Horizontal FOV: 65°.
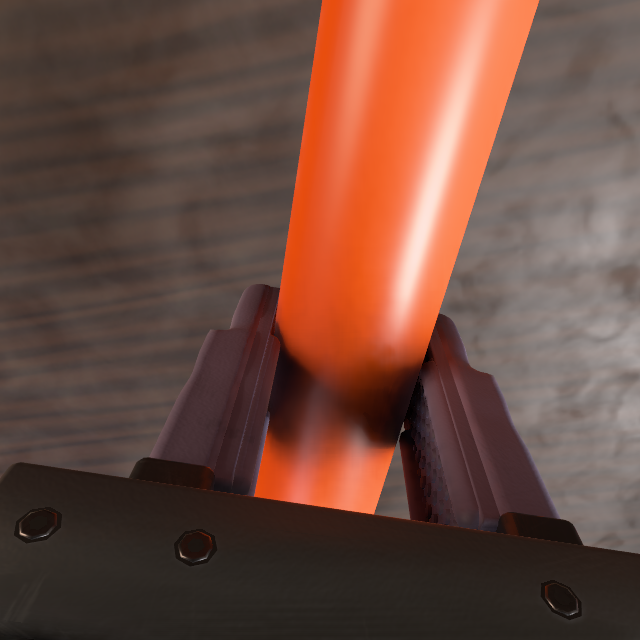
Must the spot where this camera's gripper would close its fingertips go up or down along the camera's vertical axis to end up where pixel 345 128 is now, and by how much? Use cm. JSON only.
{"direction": "up", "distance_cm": 4.1}

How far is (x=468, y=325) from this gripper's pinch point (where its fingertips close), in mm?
161

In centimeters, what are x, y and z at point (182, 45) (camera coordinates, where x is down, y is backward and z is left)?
(-12.6, -23.1, 6.3)

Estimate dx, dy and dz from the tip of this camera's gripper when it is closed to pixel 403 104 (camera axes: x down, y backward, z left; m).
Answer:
(-0.043, 0.067, -0.007)

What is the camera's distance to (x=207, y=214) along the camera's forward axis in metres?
0.269

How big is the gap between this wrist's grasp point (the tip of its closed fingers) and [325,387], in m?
0.039

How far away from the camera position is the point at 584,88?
0.233 metres

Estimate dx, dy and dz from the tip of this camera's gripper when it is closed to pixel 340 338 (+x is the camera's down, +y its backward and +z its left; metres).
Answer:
(-0.002, 0.044, 0.002)

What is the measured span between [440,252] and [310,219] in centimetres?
2.7

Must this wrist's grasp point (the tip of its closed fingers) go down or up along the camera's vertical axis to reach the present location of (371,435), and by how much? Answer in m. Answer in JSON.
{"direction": "down", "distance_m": 0.022}

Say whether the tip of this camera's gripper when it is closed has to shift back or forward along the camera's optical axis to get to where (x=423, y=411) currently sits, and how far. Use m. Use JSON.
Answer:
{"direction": "back", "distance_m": 0.027}

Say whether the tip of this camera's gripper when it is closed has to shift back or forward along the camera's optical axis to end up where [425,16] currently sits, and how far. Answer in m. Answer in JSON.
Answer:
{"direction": "back", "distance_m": 0.073}

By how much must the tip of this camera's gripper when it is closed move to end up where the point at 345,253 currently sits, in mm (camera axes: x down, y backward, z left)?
(-19, 52, 2)

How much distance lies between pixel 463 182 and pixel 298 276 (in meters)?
0.039

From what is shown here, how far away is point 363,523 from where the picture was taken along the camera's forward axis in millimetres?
64

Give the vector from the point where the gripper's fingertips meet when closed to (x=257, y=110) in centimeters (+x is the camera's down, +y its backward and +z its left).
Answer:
(-10.7, -9.0, 3.7)

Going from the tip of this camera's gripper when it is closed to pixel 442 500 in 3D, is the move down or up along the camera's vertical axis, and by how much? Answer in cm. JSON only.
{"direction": "down", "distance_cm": 3.0}

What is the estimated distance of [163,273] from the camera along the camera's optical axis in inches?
11.26

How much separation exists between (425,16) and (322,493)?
4.25 inches

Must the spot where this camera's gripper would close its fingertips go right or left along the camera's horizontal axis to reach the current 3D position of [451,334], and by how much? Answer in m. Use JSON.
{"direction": "right", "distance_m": 0.029}
